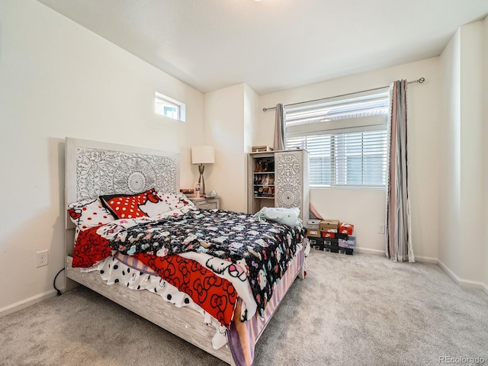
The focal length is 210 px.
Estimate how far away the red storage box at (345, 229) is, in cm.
300.7
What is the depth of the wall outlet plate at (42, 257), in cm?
185.4
